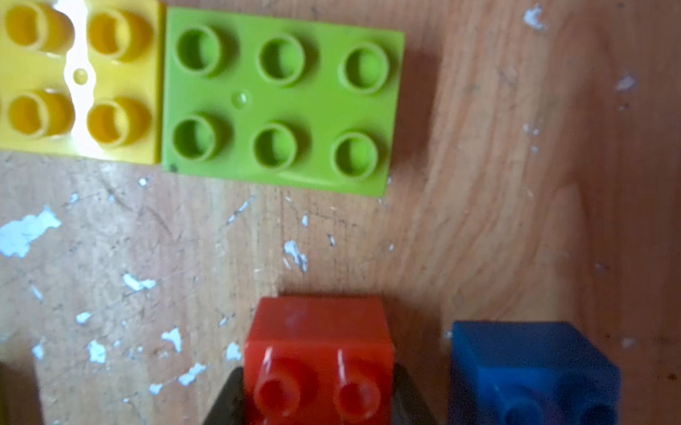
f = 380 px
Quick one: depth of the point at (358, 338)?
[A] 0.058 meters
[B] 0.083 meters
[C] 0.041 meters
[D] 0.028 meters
[B]
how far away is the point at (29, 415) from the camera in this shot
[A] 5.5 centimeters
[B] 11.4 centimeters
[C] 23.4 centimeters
[B]
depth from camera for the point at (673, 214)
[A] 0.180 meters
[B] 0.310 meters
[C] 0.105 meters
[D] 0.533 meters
[C]
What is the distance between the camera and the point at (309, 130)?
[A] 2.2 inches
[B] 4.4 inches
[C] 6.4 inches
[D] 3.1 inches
[D]
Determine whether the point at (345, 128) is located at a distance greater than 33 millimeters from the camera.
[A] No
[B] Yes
[B]
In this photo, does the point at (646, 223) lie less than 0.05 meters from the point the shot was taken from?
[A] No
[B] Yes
[A]
